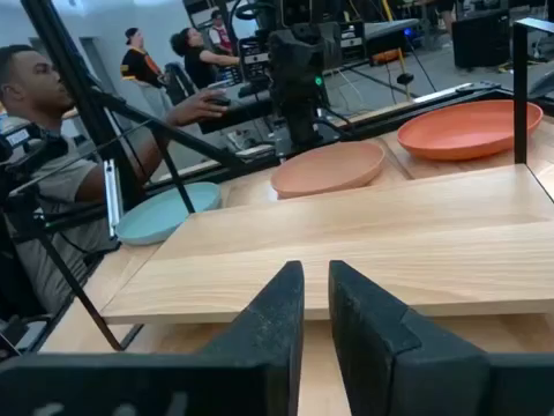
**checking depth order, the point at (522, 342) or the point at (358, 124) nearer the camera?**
It looks like the point at (522, 342) is nearer.

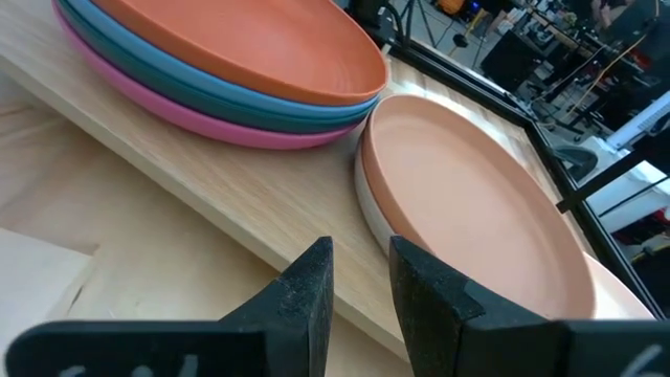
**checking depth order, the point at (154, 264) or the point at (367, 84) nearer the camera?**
It looks like the point at (154, 264) is nearer.

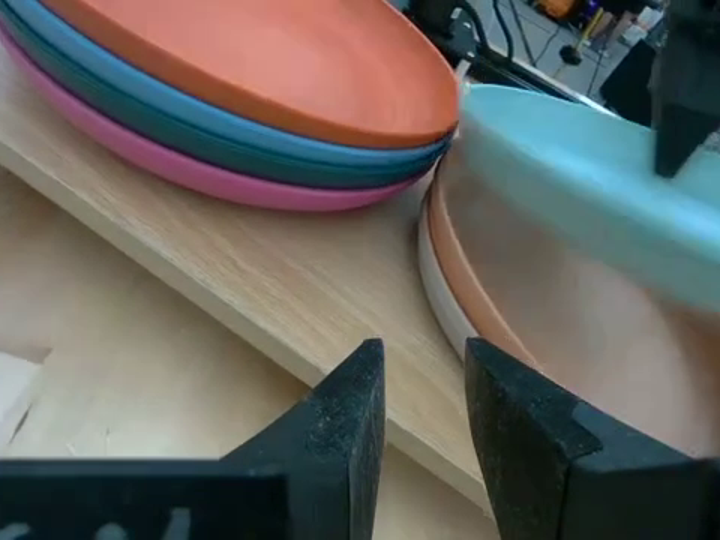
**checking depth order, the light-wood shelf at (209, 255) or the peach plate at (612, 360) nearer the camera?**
It looks like the light-wood shelf is nearer.

